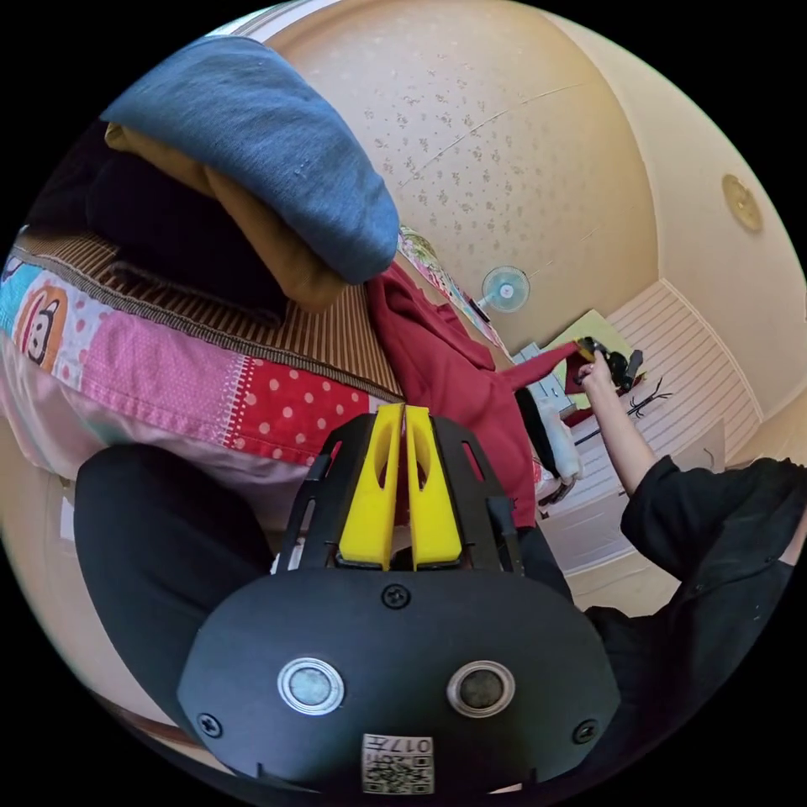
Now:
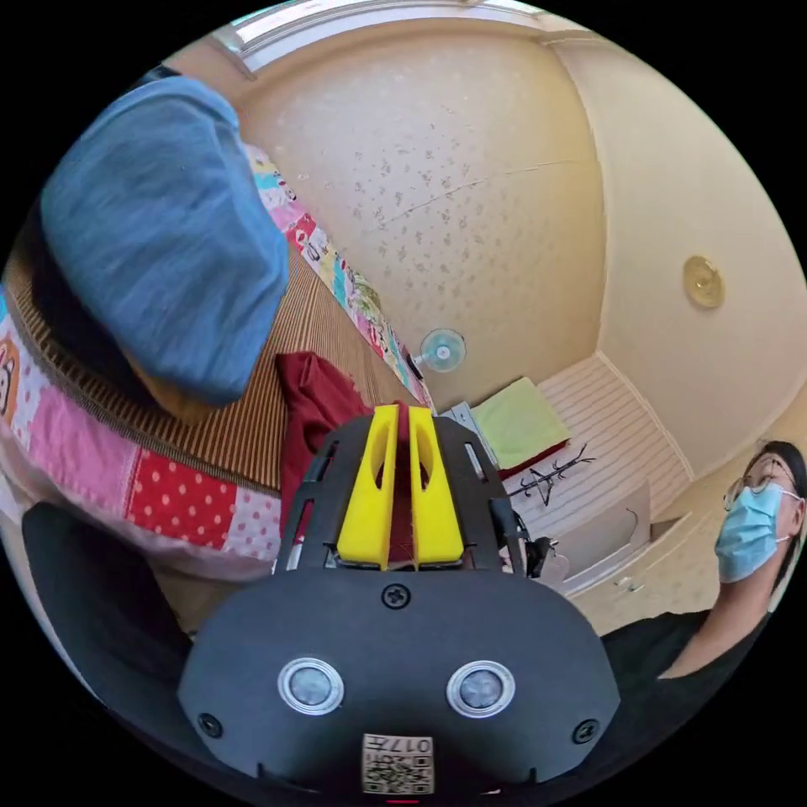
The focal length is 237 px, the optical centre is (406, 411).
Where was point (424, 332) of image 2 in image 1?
[482, 273]
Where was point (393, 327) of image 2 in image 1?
[450, 273]
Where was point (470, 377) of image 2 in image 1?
[536, 315]
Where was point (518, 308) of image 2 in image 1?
[573, 236]
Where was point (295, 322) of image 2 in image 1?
hidden
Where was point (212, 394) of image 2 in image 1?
[363, 253]
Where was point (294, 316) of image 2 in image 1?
hidden
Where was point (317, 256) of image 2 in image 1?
hidden
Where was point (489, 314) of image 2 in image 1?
[545, 246]
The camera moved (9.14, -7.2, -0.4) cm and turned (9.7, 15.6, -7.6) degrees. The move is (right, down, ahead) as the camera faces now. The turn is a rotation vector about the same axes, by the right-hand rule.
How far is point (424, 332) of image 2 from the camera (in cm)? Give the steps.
In image 1: (482, 273)
Lens distortion: too large to triangulate
Estimated depth ≈ 206.3 cm
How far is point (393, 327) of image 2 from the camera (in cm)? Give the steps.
In image 1: (450, 273)
Lens distortion: too large to triangulate
Estimated depth ≈ 194.5 cm
